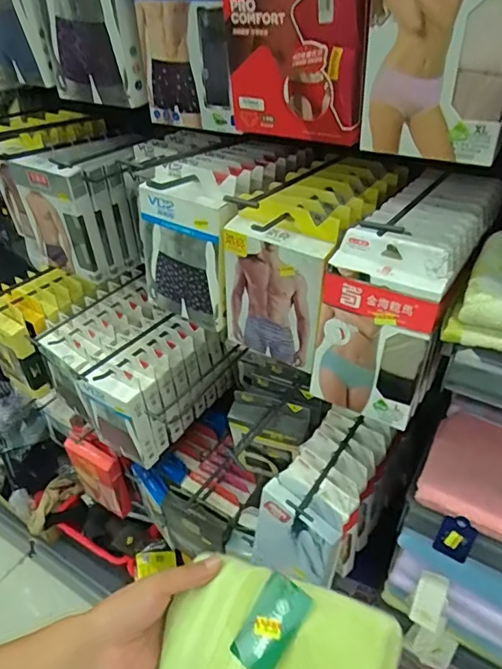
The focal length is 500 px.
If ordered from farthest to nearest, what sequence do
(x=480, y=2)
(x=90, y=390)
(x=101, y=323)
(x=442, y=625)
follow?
1. (x=101, y=323)
2. (x=90, y=390)
3. (x=442, y=625)
4. (x=480, y=2)

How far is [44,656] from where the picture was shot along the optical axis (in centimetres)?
38.7

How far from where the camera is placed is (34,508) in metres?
1.479

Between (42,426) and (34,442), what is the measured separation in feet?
0.183

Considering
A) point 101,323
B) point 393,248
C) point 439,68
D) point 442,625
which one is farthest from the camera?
point 101,323

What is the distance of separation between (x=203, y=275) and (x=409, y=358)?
0.287 m

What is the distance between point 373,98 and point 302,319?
261 millimetres

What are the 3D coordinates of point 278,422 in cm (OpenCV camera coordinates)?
(4.4, 14.5, 83.9)

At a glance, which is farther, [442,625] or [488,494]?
[442,625]

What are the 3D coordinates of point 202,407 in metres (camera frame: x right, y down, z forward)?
(-0.107, 0.159, 1.091)

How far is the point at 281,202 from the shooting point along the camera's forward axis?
0.609 m

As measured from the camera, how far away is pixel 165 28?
0.542 m

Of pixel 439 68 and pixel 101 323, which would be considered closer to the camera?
pixel 439 68

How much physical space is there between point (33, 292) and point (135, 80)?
58.4cm

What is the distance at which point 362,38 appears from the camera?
41.7cm

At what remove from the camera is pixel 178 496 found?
94.6cm

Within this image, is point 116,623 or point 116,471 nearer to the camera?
point 116,623

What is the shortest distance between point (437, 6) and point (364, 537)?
749 millimetres

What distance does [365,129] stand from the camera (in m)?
0.456

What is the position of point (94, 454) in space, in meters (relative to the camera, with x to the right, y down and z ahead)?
(-0.341, 0.260, 1.079)

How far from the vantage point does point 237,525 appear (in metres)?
0.951

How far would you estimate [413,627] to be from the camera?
29.43 inches

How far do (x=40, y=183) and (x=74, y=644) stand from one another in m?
0.636
